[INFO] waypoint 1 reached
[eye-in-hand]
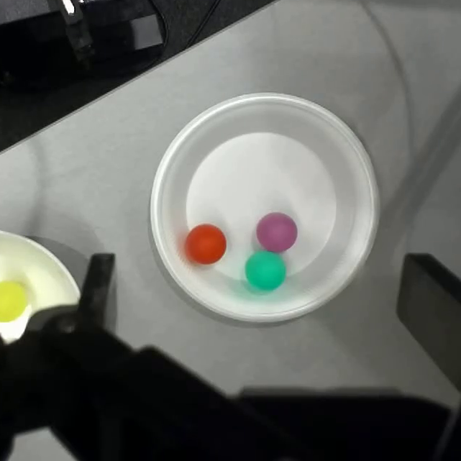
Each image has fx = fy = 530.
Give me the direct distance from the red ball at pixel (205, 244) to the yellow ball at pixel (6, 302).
7.7 inches

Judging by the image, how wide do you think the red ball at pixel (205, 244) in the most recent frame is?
1.6 inches

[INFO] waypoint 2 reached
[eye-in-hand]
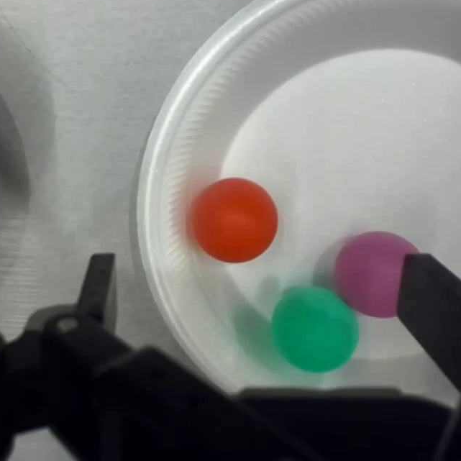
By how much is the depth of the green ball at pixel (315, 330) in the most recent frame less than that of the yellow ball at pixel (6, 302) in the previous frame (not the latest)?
10.3 inches

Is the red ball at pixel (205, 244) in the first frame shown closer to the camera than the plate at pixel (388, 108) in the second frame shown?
No

